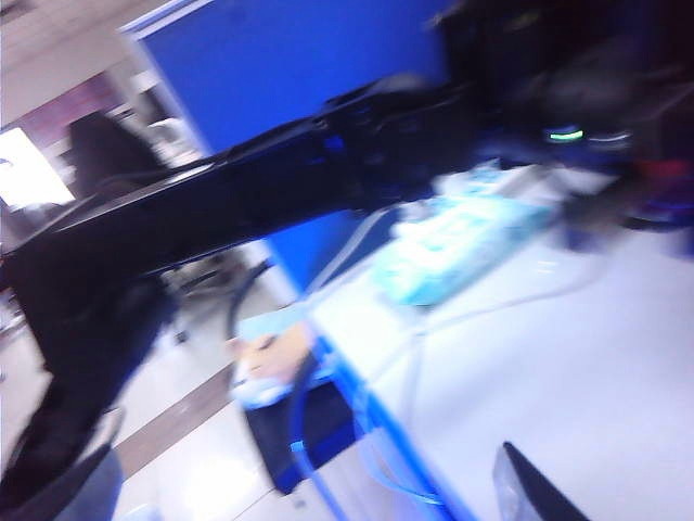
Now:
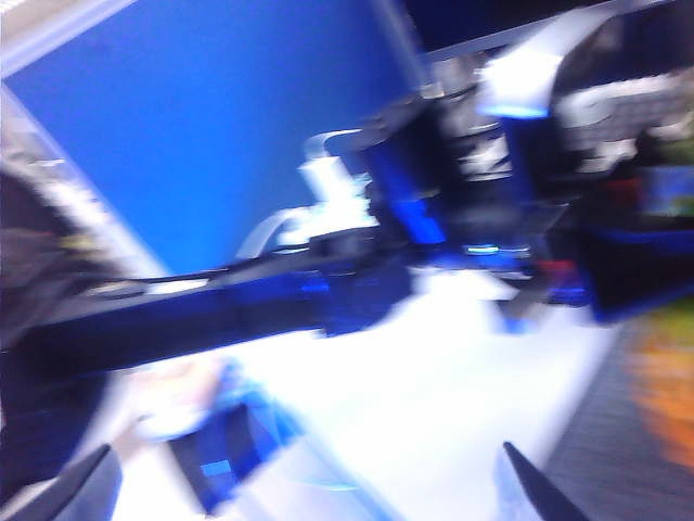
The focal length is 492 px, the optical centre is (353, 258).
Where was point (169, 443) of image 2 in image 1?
[245, 409]
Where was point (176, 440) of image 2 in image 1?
[252, 407]
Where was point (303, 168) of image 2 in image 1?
hidden
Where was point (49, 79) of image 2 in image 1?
[185, 40]
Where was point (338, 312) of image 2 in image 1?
moved
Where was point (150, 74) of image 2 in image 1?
[281, 43]
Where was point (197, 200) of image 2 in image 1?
hidden
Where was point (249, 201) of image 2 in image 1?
hidden
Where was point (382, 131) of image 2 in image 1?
moved
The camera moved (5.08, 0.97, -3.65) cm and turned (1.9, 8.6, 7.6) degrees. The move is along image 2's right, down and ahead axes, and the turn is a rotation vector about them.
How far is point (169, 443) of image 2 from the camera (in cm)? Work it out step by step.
In image 1: (245, 409)
Lens distortion: small
With the camera's turn undone = (245, 409) rotated by (-1.9, -8.6, -7.6) degrees = (186, 453)
Parallax in x = 186 − 169 = 17 px
Pixels from centre = 186 − 353 = -167 px
Depth = (focal length × move right − pixels from centre × move ahead) / parallax = (492 × 5.08 − (-167) × (-3.65)) / 17 = (2499.36 − 609.55) / 17 = 1889.81 / 17 = 111.2 cm
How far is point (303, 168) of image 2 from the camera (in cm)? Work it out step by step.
In image 1: hidden, so can't triangulate
Depth by eye ≈ 87.6 cm
